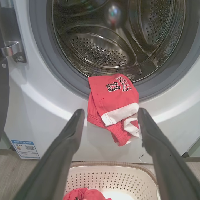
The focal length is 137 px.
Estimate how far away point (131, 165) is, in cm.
40.9
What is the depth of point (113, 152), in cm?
48.2
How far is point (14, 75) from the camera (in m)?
0.286
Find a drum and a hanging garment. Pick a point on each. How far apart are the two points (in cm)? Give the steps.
Drum: pixel (115, 36), depth ≈ 62.4 cm
Hanging garment: pixel (112, 105), depth ≈ 31.7 cm
Difference across the image ≈ 29.9 cm
Depth difference = 62.4 − 31.7 = 30.7 cm
Straight-line distance = √(difference across the image² + depth difference²) = √(29.9² + 30.7²) = 42.9 cm
